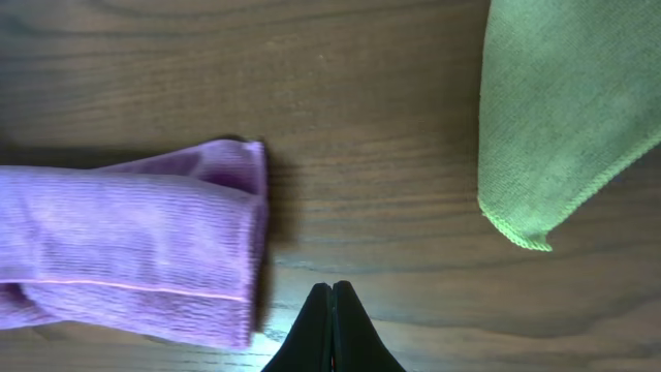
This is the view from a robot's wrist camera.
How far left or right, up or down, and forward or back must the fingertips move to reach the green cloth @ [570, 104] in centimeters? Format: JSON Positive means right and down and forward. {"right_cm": 11.3, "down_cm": -4.1, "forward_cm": 8.5}
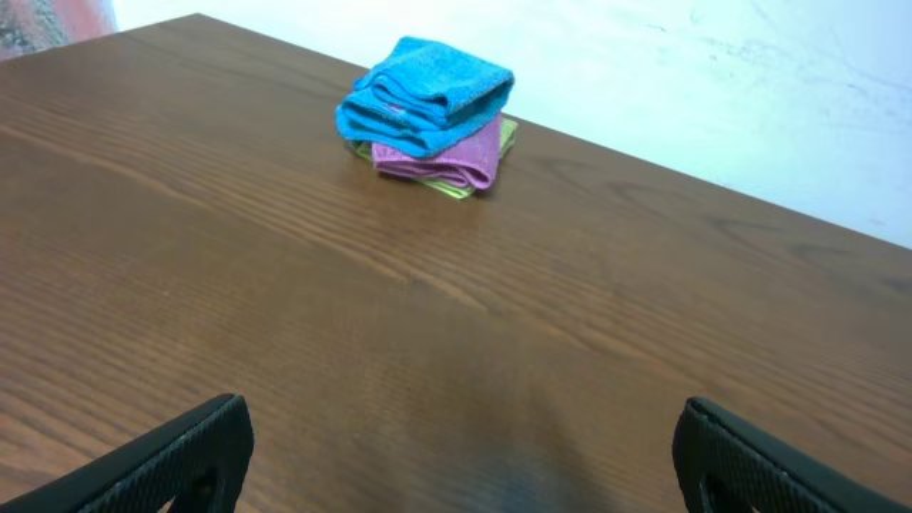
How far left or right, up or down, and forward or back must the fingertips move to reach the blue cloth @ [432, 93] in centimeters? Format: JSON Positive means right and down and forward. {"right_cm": -2.3, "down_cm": -2.6, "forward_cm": 33.4}
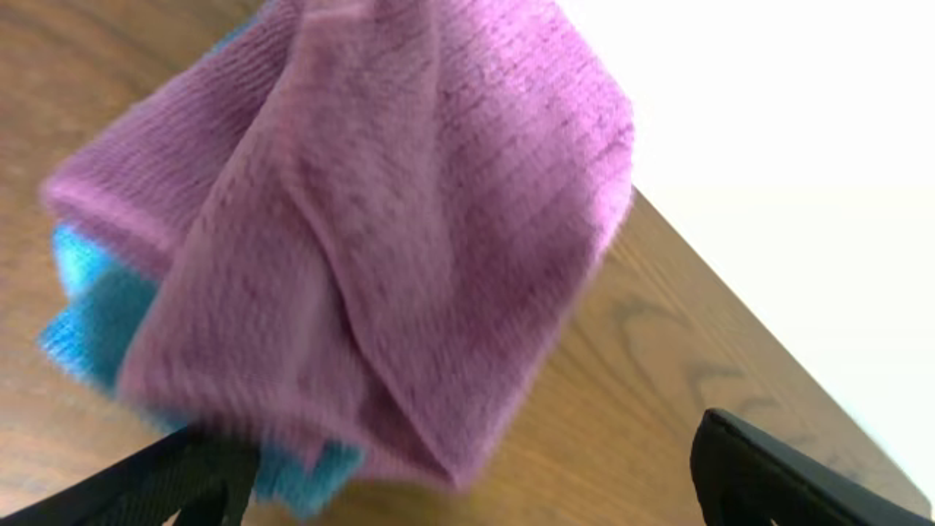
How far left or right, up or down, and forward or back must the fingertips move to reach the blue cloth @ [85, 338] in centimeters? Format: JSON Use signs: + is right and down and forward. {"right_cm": -7.2, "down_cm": -2.0, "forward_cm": 0.3}
